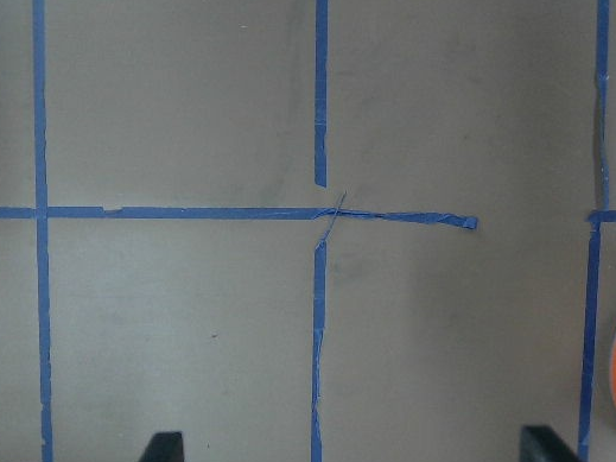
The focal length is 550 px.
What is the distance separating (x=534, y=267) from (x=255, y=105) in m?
0.279

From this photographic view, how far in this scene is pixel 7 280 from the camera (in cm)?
48.7

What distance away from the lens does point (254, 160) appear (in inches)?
18.81

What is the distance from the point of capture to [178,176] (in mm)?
480

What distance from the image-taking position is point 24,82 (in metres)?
0.476

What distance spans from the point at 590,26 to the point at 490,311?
10.04 inches

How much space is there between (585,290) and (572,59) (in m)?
0.197

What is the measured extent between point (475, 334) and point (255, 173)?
9.38 inches

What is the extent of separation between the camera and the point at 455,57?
1.540 ft

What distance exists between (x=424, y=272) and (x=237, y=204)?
173 millimetres

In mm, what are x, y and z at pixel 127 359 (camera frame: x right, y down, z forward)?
(-161, 115, 490)

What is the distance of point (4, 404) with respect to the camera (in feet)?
1.623

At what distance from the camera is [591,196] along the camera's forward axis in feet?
1.556

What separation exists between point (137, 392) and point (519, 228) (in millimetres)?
367

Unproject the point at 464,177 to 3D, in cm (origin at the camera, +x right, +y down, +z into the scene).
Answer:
(13.5, -4.6, 47.6)

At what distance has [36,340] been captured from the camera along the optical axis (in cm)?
49.0

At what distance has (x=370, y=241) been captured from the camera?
480mm

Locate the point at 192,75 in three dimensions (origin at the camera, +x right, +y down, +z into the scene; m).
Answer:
(-0.098, -0.133, 0.474)
